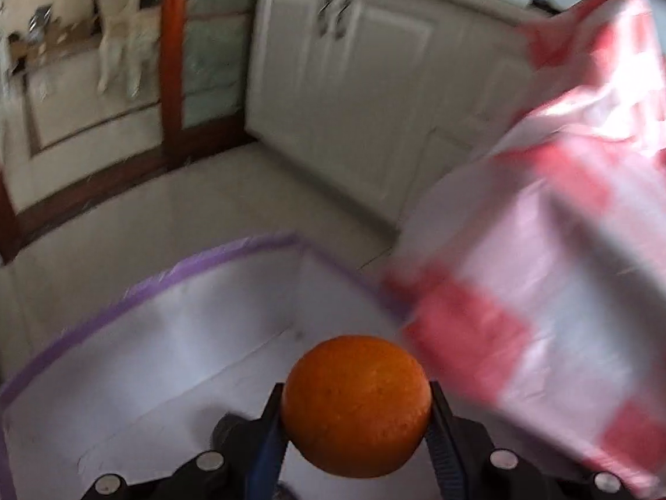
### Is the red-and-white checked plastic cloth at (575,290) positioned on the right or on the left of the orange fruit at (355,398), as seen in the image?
Right

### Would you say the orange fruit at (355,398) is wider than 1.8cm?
Yes

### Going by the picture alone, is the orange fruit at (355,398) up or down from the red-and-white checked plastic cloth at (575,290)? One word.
Down

